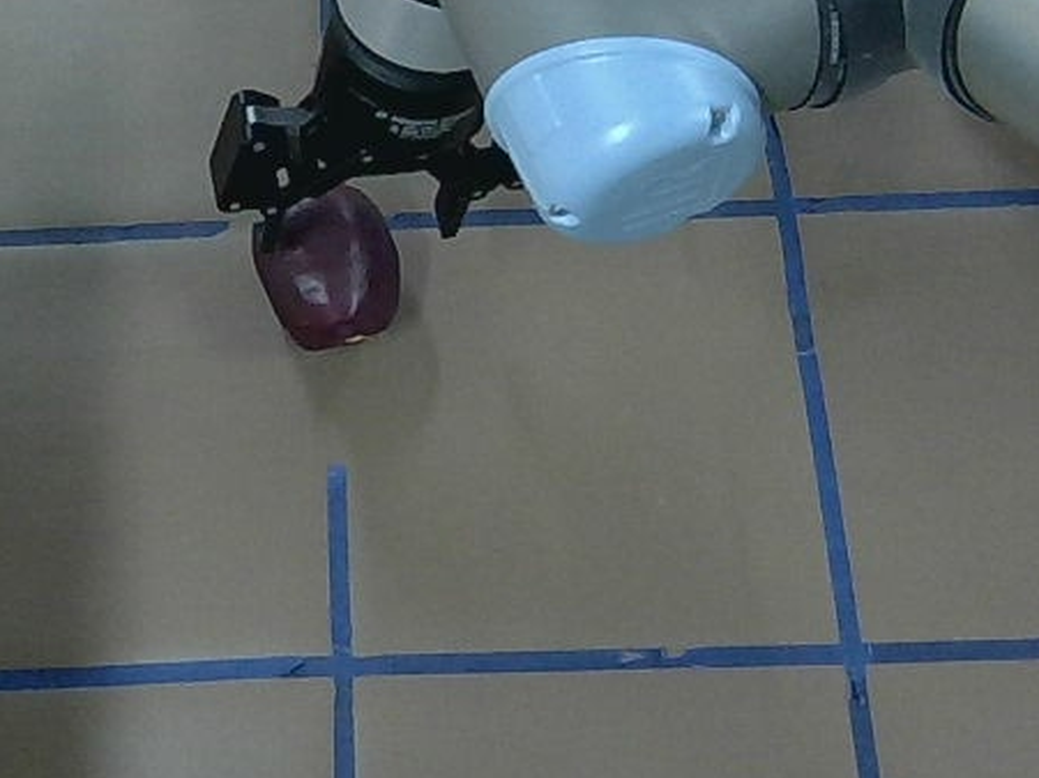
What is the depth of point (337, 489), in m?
0.82
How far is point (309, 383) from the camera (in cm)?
84.6
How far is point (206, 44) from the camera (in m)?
0.94
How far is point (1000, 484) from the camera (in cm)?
80.5
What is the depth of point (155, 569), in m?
0.81
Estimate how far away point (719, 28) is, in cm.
48.9
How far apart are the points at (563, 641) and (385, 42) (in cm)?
33.2
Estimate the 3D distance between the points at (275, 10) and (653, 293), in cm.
27.4
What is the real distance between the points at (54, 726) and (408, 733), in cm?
17.2
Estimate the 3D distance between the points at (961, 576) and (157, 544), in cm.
39.8
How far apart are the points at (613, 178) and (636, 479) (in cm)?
37.1
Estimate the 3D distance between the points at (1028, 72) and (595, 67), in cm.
11.9
